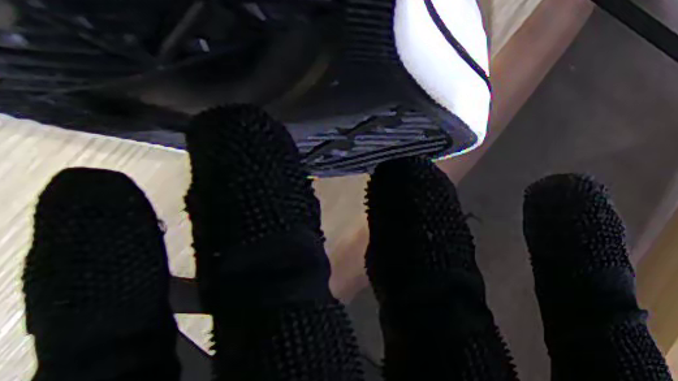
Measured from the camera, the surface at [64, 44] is 9 centimeters away.
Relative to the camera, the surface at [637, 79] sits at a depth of 45 centimeters.
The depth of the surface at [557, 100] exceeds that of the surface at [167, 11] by 38 centimeters.
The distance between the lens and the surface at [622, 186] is 43 centimeters.
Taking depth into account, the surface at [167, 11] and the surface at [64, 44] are 2 centimeters apart.
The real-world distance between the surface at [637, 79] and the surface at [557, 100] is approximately 5 centimeters.
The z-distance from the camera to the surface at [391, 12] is 9 centimeters.
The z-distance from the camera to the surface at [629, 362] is 10 centimeters.
